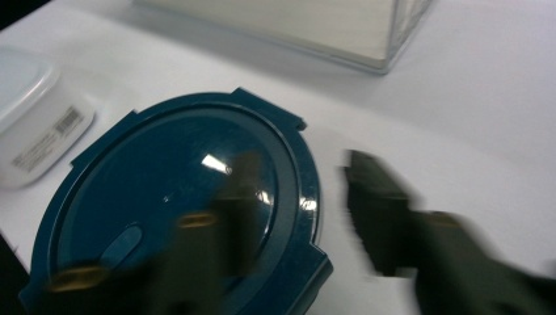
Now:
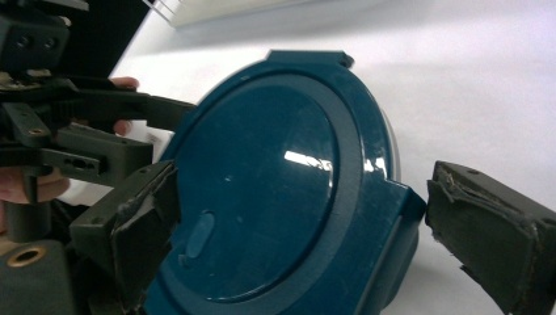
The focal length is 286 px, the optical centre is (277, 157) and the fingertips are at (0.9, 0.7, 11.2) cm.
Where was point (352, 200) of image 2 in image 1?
[278, 252]
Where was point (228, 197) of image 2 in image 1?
[161, 215]
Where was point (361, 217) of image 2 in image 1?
[283, 269]
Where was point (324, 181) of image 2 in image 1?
[262, 223]
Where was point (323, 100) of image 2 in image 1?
[274, 152]
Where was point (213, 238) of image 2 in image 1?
[133, 253]
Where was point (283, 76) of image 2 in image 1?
[242, 116]
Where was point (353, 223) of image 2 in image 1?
[275, 273]
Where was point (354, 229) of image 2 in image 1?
[275, 278]
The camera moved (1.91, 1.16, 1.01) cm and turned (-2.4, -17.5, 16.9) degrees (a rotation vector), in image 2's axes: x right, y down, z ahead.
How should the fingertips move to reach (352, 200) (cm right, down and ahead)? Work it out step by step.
Same point in image 1: (278, 252)
Lens distortion: small
With the camera's turn undone = (278, 252) rotated by (2.4, 17.5, -16.9) degrees = (394, 227)
Shift in x = 394 - 352 = 42 px
Pixels from centre = 394 - 277 = 117 px
Depth = (focal length · move right - pixels from centre · move ahead) / shift = (286 · 1.91 - 117 · 1.01) / 42 = (546.26 - 118.17) / 42 = 428.09 / 42 = 10.2 cm
Right of the camera = (x - centre x) · depth / focal length = (352 - 277) · 10.2 / 286 = 2.7 cm
Down from the camera = (y - centre y) · depth / focal length = (200 - 157) · 10.2 / 286 = 1.5 cm
From the fingertips = (right, down, depth) - fingertips = (2.7, 1.5, 10.2) - (0.9, 0.7, 11.2) = (1.8, 0.8, -1.0) cm
If I closed now, would that point be between the fingertips? yes
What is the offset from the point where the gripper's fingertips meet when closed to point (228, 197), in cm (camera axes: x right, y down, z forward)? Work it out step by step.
Same point in image 1: (161, 215)
Lens distortion: small
With the camera's turn undone = (161, 215) rotated by (2.4, 17.5, -16.9) degrees = (272, 216)
Shift in x = 272 - 228 = 44 px
Pixels from centre = 272 - 277 = -5 px
Depth = (focal length · move right - pixels from centre · move ahead) / shift = (286 · 1.91 - (-5) · 1.01) / 44 = (546.26 - (-5.05)) / 44 = 551.31 / 44 = 12.5 cm
Right of the camera = (x - centre x) · depth / focal length = (228 - 277) · 12.5 / 286 = -2.1 cm
Down from the camera = (y - centre y) · depth / focal length = (197 - 157) · 12.5 / 286 = 1.7 cm
From the fingertips = (right, down, depth) - fingertips = (-2.1, 1.7, 12.5) - (0.9, 0.7, 11.2) = (-3.0, 1.0, 1.3) cm
If I closed now, would that point be between the fingertips? maybe
